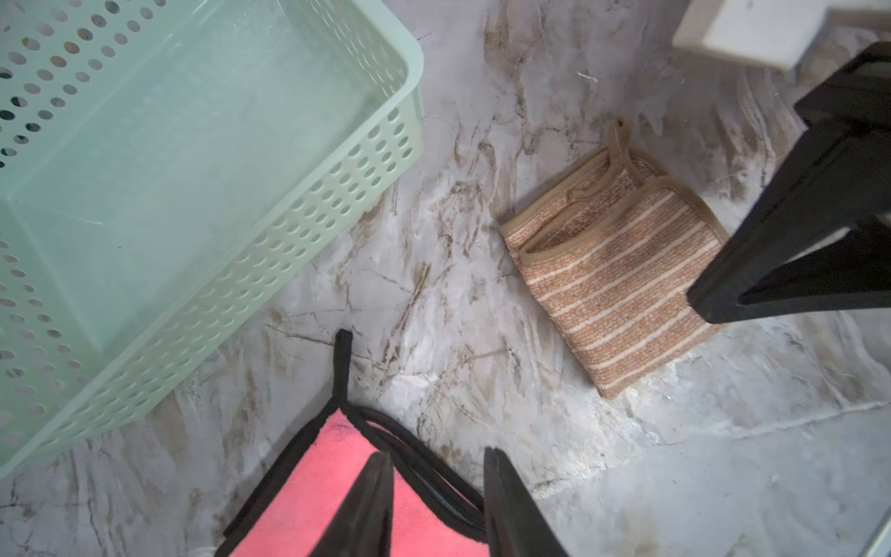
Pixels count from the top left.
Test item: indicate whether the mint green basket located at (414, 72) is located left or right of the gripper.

left

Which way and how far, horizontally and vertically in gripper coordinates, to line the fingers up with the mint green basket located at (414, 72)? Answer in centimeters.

left: 1.4, up: 10.7

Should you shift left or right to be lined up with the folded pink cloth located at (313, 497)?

left

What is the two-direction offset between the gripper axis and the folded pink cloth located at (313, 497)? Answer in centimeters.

left: 8.6, down: 12.8

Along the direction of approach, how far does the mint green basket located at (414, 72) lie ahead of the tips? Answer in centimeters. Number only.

13.0

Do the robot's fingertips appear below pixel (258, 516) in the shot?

no

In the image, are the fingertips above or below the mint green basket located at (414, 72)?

below

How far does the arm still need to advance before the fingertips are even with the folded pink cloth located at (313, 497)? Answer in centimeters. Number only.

6.5

